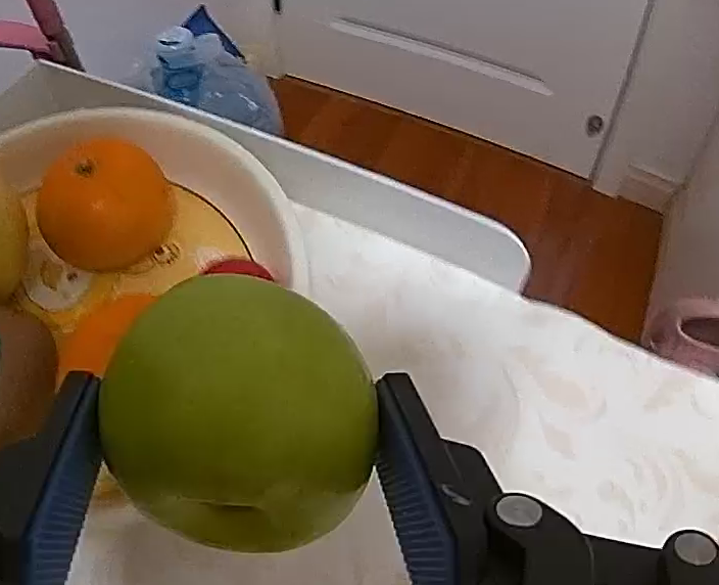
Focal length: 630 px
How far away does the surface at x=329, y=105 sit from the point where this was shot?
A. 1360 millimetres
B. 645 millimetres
A.
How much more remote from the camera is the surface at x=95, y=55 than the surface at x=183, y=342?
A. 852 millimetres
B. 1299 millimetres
A.
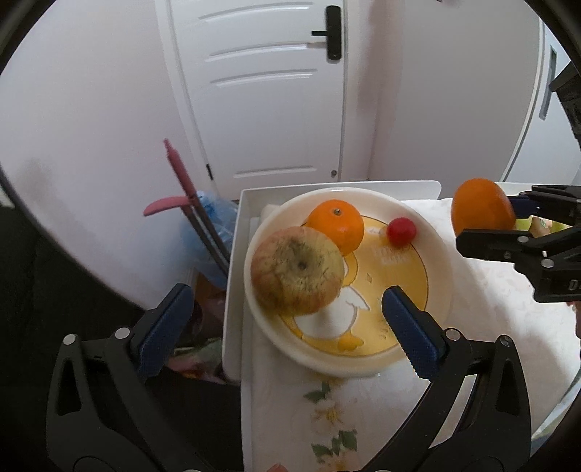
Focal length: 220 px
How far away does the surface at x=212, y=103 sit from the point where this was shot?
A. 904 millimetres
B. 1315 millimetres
A.
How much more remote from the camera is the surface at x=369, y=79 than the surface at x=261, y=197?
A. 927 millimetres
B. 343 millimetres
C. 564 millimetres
C.
